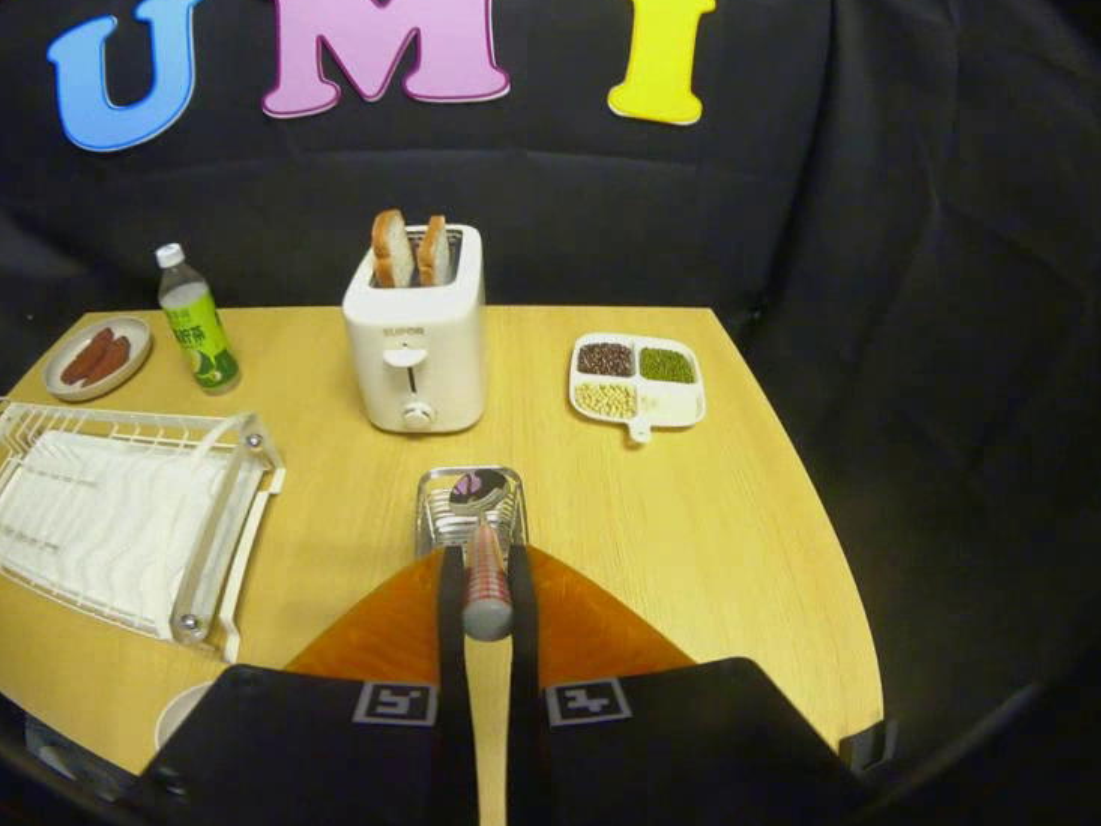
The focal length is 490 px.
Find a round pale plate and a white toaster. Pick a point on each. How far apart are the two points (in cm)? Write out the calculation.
Round pale plate: at (128, 325), depth ≈ 64.6 cm
White toaster: at (415, 328), depth ≈ 41.1 cm
Offset in the image plane ≈ 53.2 cm
Depth offset = 64.6 - 41.1 = 23.5 cm
Straight-line distance = √(offset in the image plane² + depth offset²) = √(53.2² + 23.5²) = 58.2 cm
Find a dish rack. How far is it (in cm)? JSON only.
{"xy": [101, 505], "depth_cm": 38.1}
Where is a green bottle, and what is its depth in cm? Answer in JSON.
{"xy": [182, 283], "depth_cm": 46.2}
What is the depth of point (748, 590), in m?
0.327
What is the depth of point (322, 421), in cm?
51.3
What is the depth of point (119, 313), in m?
0.725
